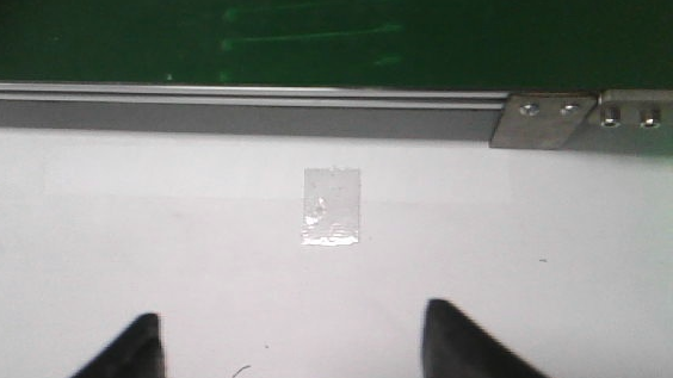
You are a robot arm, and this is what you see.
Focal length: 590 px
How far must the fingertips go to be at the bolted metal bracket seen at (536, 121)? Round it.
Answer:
0.19 m
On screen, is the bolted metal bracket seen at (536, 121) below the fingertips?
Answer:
no
